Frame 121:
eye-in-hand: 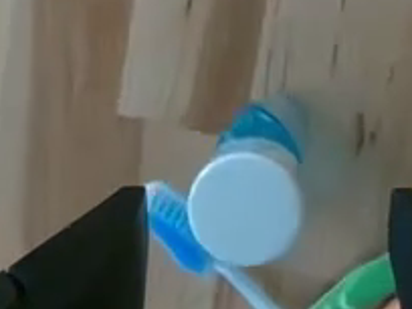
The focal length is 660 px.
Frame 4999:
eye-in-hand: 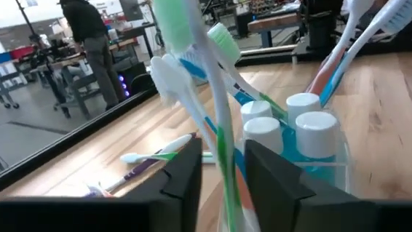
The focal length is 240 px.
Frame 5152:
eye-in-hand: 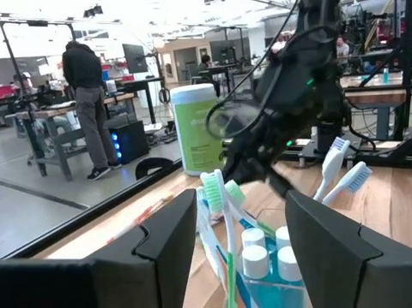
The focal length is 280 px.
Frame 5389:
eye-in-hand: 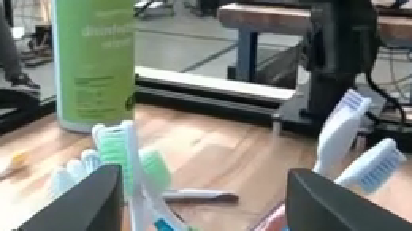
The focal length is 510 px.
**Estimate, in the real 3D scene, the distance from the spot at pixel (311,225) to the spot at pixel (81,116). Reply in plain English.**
The distance is about 0.604 metres.

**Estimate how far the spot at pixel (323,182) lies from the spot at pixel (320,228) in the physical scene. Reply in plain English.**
Just about 0.011 metres.

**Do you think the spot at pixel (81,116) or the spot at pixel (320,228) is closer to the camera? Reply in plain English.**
Going with the spot at pixel (320,228).

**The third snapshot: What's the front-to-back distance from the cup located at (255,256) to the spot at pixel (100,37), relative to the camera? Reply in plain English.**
4.831 metres more distance.

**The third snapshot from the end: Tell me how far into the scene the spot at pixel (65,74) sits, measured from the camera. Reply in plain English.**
Maybe 3.426 metres.

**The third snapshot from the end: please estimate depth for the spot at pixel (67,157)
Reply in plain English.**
0.405 metres or so.

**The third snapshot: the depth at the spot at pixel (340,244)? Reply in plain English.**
I'd estimate 0.064 metres.

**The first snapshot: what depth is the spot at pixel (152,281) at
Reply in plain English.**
Roughly 0.251 metres from the viewpoint.

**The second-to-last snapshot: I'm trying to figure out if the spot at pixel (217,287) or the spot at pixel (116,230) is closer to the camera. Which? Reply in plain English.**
I'd say the spot at pixel (217,287).

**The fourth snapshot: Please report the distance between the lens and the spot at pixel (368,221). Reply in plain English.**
0.081 metres.

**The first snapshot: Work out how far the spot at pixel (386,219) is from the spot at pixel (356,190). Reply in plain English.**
About 0.014 metres apart.

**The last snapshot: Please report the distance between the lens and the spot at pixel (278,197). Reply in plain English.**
0.534 metres.

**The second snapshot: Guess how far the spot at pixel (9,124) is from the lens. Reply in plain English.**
4.162 metres.

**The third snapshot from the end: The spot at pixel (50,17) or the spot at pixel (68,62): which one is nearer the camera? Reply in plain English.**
That would be the spot at pixel (68,62).

